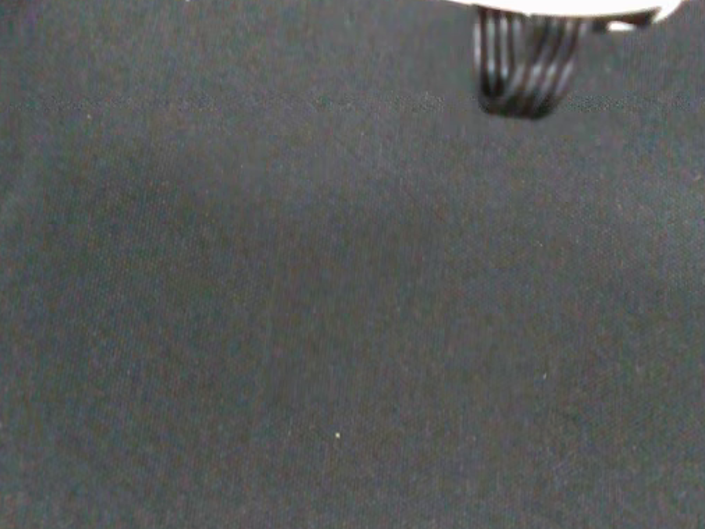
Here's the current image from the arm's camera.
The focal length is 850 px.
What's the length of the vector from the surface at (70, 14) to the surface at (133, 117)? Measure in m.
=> The distance is about 0.025 metres.
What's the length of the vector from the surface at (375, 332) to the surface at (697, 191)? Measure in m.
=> The distance is about 0.073 metres.
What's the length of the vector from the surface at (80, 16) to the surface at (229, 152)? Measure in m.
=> The distance is about 0.041 metres.
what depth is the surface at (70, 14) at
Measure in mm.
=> Depth: 176 millimetres.
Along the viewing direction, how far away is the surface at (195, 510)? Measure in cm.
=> The surface at (195, 510) sits about 15.6 centimetres away.
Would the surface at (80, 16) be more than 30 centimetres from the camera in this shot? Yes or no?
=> no
